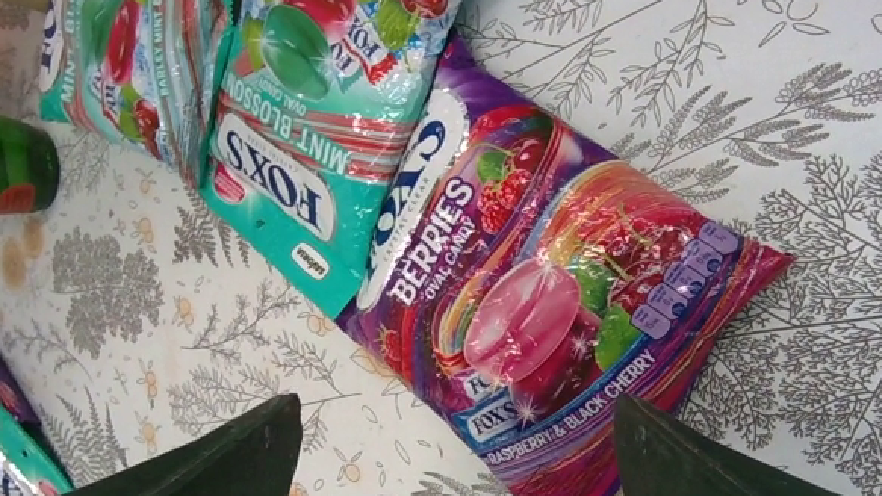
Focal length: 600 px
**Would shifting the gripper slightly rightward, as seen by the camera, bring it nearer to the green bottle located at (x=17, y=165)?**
no

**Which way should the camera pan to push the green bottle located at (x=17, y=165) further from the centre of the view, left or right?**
right

